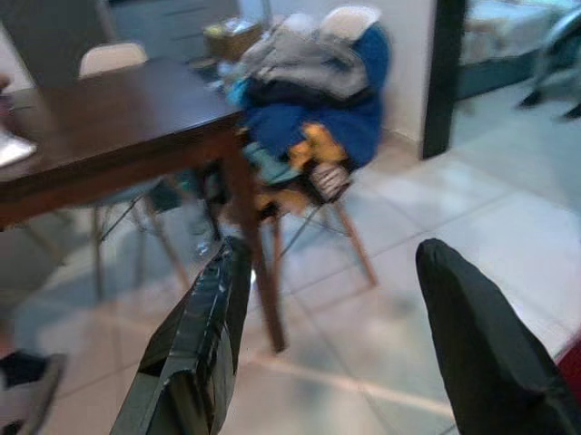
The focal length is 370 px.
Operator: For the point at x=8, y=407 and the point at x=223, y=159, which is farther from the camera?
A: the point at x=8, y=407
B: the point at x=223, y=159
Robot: A: the point at x=8, y=407
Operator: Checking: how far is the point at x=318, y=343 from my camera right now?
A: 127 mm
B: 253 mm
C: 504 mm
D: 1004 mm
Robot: D: 1004 mm
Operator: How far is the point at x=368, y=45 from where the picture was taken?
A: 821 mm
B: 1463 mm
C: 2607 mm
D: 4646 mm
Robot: A: 821 mm
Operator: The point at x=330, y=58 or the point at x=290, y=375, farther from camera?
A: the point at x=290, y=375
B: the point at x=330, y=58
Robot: A: the point at x=290, y=375
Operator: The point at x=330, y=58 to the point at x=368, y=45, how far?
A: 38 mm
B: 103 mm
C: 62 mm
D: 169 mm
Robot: B: 103 mm
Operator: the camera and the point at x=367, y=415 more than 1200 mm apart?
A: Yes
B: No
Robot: B: No
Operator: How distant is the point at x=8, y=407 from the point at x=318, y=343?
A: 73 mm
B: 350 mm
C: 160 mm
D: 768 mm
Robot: D: 768 mm
